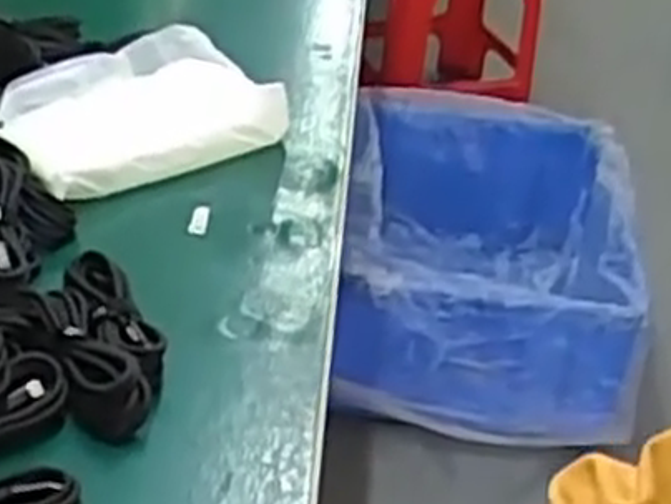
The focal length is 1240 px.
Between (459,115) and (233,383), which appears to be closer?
(233,383)

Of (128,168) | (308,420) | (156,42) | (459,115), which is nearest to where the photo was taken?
(308,420)

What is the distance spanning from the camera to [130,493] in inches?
22.21

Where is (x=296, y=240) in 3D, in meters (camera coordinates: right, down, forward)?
(-0.024, -0.007, 0.736)

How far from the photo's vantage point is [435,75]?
2.706 m

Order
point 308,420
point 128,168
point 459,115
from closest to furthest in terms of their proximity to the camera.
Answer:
point 308,420 < point 128,168 < point 459,115

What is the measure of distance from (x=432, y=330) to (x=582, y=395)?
221 millimetres

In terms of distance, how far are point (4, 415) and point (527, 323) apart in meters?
1.121

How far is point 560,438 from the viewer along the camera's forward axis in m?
1.699

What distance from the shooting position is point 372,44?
2.571m

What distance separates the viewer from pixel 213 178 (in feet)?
2.597

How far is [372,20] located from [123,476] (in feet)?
6.556

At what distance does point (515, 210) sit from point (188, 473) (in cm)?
155.3

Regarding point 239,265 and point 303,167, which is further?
point 303,167

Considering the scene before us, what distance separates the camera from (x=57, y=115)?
0.794 m

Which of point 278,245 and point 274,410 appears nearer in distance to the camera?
point 274,410

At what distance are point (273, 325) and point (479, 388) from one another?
1031 mm

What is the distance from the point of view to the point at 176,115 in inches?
31.73

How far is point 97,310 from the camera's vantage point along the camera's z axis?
639 mm

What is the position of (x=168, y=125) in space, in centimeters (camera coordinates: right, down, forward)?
(-10.8, -8.1, 79.5)

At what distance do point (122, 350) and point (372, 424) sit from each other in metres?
1.109

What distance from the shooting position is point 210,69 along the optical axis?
2.774 ft

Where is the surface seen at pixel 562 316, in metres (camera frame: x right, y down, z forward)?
(0.285, 0.081, 1.606)
